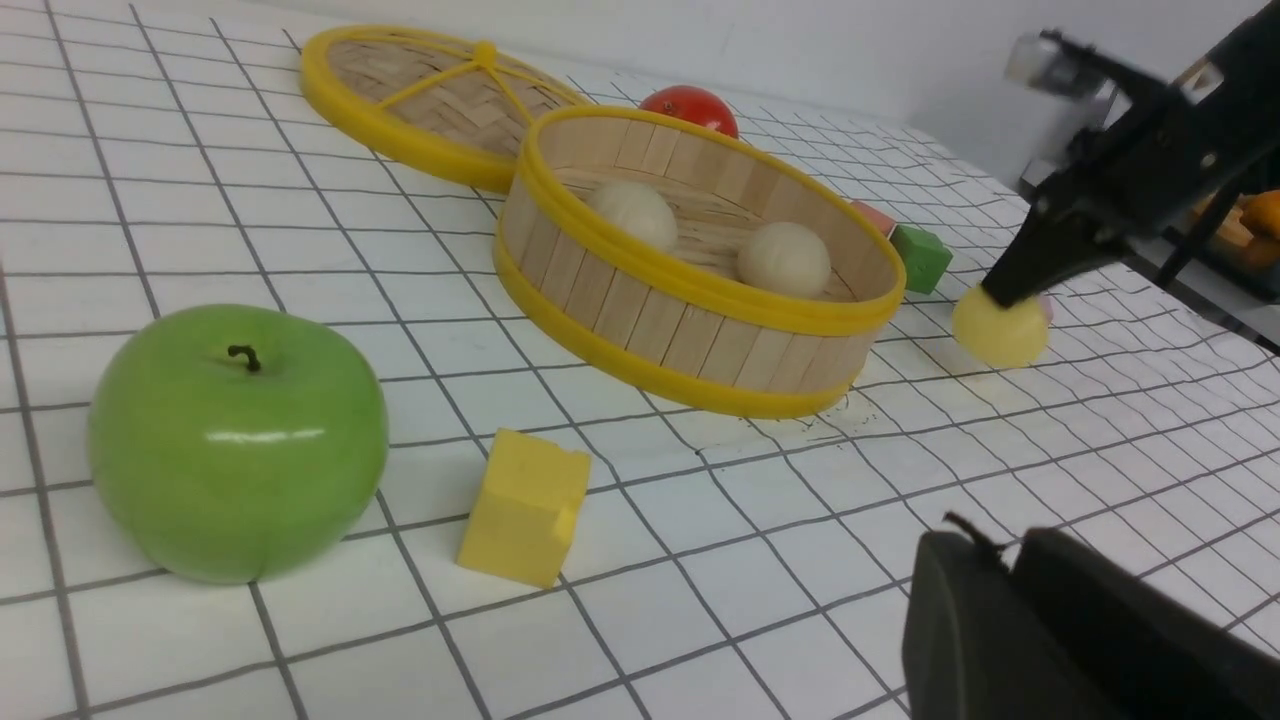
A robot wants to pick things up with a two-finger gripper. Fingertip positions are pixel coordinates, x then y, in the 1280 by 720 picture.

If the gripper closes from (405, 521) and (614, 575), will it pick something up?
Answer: Yes

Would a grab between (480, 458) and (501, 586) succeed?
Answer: Yes

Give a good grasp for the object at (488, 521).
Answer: [[440, 499], [593, 544]]

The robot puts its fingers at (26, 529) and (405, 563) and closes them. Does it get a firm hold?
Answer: No

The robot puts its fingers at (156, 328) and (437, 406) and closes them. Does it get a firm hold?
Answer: No

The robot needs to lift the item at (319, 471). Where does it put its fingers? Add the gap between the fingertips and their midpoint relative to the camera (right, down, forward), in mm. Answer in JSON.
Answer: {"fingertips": [[61, 430], [404, 465]], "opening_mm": 90, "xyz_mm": [-115, 22, 260]}

